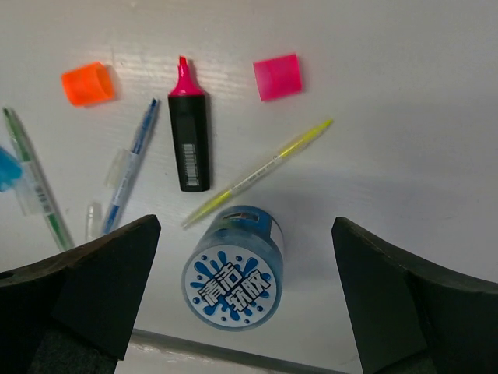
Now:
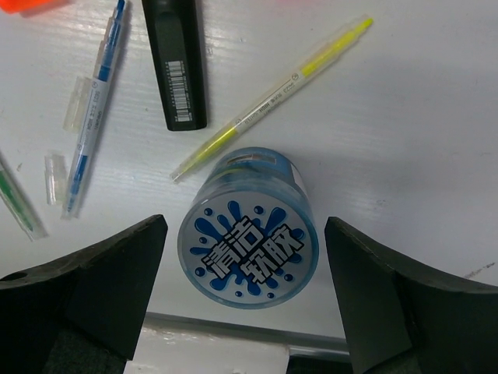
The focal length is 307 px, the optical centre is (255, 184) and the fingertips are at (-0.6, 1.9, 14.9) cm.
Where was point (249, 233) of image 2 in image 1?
[231, 274]
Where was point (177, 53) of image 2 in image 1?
[190, 139]
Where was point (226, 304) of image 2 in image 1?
[214, 326]
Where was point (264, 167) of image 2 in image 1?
[246, 226]
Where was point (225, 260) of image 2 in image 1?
[214, 293]
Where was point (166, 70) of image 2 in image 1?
[181, 149]
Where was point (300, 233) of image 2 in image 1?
[268, 276]
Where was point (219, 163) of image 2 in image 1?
[217, 217]
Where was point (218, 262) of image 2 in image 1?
[209, 294]
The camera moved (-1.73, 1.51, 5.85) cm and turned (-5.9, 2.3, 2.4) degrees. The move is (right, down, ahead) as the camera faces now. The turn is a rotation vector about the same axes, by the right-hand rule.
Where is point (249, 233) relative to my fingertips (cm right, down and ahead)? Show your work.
Match in image 1: (231, 274)
Lens distortion: small
Corrected for the turn = (231, 274) rotated by (5.9, -2.3, -2.4) degrees = (222, 242)
Disparity in x = 222 − 249 = -27 px
Pixels from centre = 222 − 255 = -33 px
Depth = (focal length × move right − pixels from centre × move ahead) / disparity = (307 × (-1.73) − (-33) × 5.85) / (-27) = (-531.11 − (-193.05)) / (-27) = -338.06 / (-27) = 12.5 cm
Right of the camera = (x − centre x) × depth / focal length = (249 − 255) × 12.5 / 307 = -0.2 cm
Down from the camera = (y − centre y) × depth / focal length = (233 − 184) × 12.5 / 307 = 2.0 cm
From the fingertips = (right, down, depth) − fingertips = (-0.2, 2.0, 12.5) − (-0.6, 1.9, 14.9) = (0.4, 0.1, -2.4) cm
Would closing now pinch that exact spot? maybe
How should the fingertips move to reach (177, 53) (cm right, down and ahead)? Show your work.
Match in image 1: (190, 139)
Lens distortion: small
Corrected for the turn = (190, 139) rotated by (5.9, -2.3, -2.4) degrees = (173, 109)
Disparity in y = 109 − 53 = 56 px
Pixels from centre = 109 − 184 = -75 px
Depth = (focal length × move down − pixels from centre × move ahead) / disparity = (307 × 1.51 − (-75) × 5.85) / 56 = (463.57 − (-438.75)) / 56 = 902.32 / 56 = 16.1 cm
Right of the camera ≈ -4.2 cm
Down from the camera ≈ -7.0 cm
From the fingertips = (right, down, depth) − fingertips = (-4.2, -7.0, 16.1) − (-0.6, 1.9, 14.9) = (-3.6, -8.9, 1.2) cm
Would closing now pinch that exact spot? no
